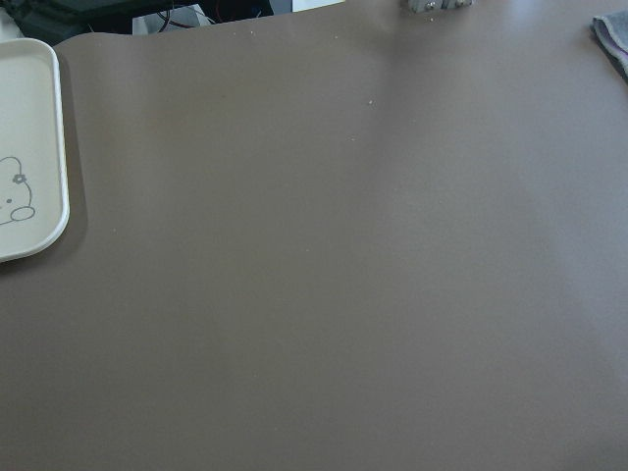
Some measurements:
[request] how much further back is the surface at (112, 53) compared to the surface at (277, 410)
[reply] 12.0 cm.
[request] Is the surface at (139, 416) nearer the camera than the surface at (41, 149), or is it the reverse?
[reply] The surface at (139, 416).
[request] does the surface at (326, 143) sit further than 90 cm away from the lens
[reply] No.
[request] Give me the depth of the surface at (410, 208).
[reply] 37.3 cm.
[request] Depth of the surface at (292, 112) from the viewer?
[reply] 40.8 cm.
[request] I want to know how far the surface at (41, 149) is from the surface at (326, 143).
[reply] 23.9 cm.
